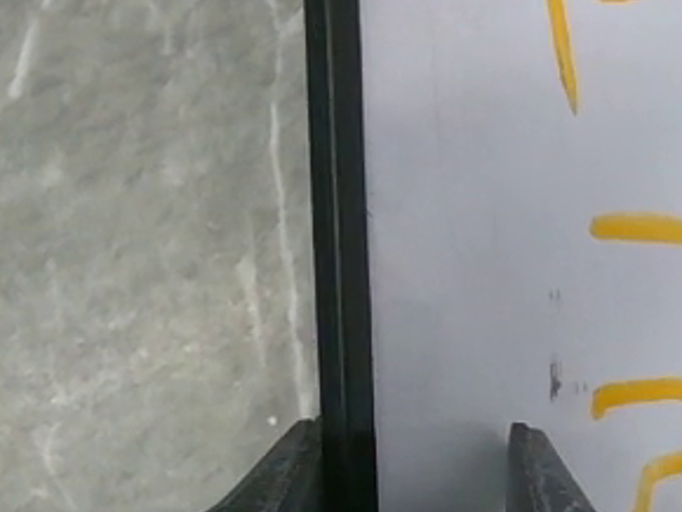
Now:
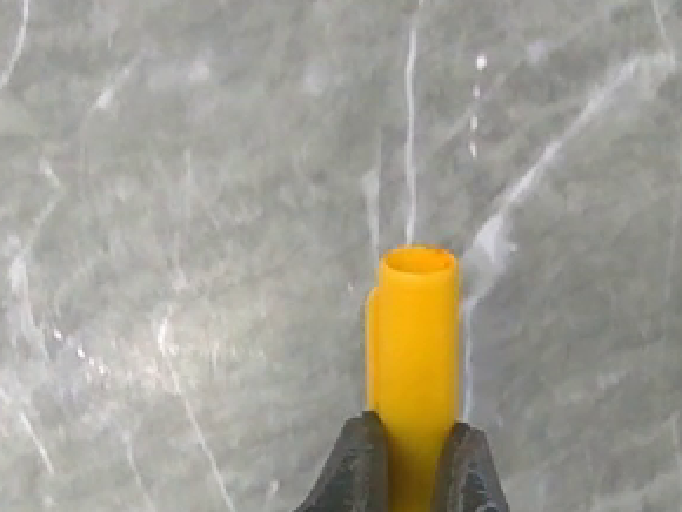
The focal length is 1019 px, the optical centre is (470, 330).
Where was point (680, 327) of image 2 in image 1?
hidden
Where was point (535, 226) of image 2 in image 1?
hidden
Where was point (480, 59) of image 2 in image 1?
hidden
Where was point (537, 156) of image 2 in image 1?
hidden
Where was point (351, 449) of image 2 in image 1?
on the gripper
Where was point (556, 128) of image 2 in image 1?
hidden
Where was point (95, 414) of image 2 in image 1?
out of view
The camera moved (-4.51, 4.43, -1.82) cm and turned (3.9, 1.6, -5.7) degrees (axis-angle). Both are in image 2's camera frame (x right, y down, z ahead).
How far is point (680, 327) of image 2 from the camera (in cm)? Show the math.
Same point in image 1: hidden, so can't triangulate
Depth by eye ≈ 35.1 cm
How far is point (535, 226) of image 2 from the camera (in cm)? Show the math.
Same point in image 1: hidden, so can't triangulate
Depth by eye ≈ 34.4 cm
